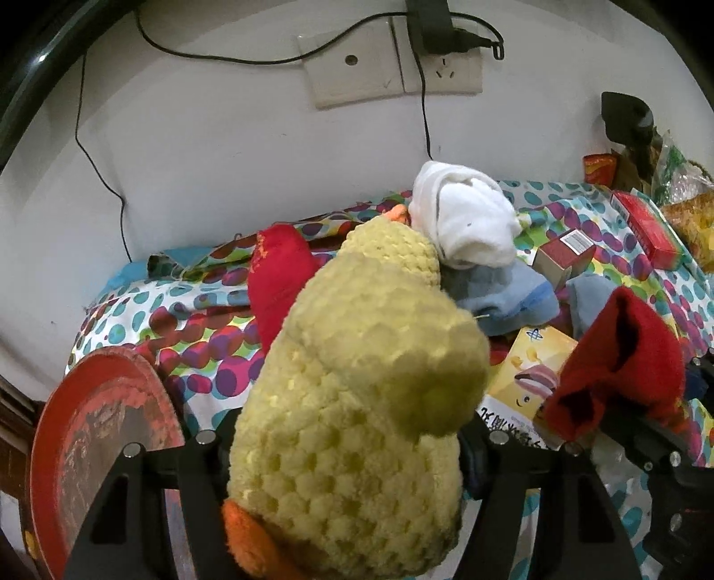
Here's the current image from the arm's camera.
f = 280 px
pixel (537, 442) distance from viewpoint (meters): 0.09
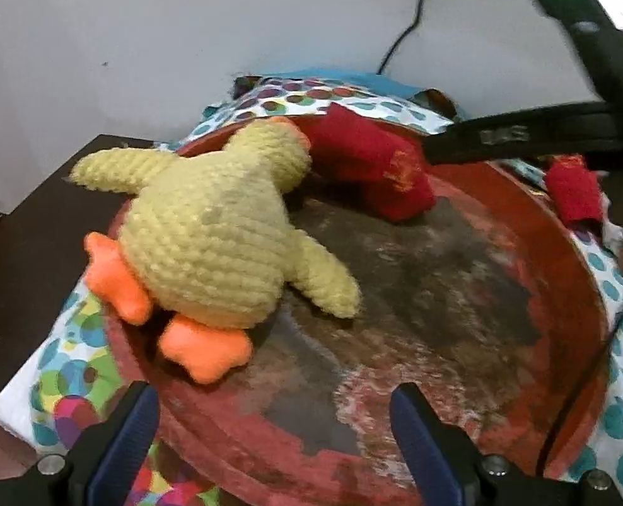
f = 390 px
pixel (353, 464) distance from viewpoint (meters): 0.16
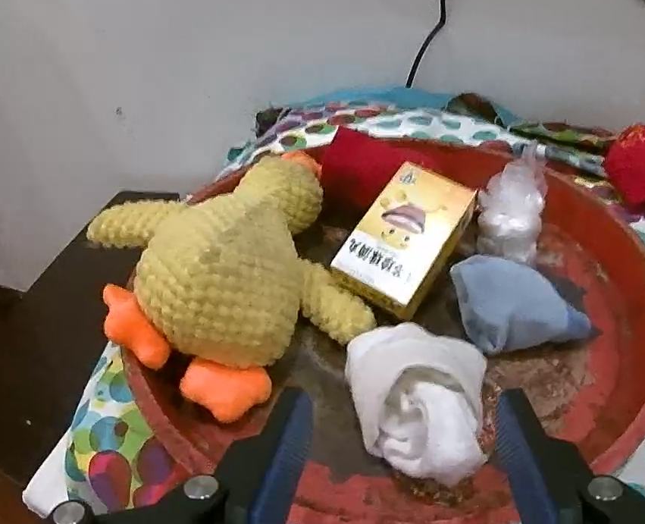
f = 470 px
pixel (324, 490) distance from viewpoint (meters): 0.19
